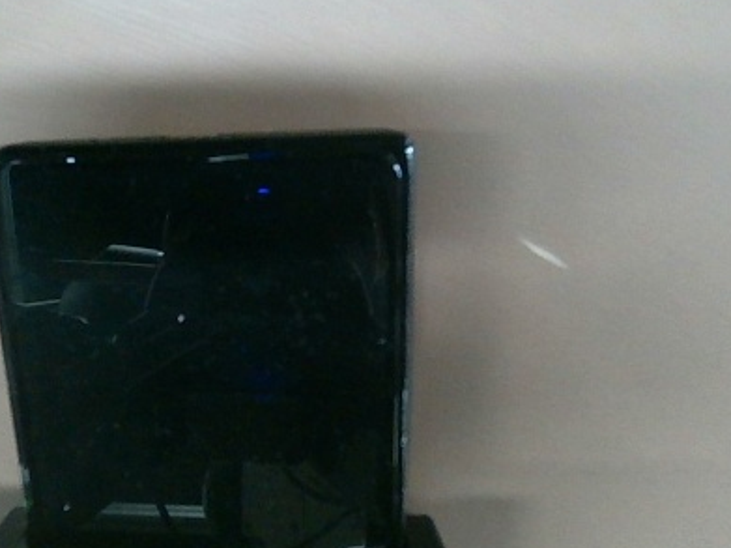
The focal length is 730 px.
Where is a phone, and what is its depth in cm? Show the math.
Position in the image: (202, 292)
Opposite edges: (16, 436), (405, 424)
Size in the image = √((405 − 16)² + (436 − 424)²) = 389 px
Real size ≈ 6.7 cm
Distance from the camera = focal length × real size / size in the image = 730 × 6.7 / 389 = 12.6 cm
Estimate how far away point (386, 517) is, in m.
0.127
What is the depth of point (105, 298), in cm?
11.7
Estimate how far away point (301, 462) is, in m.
0.124
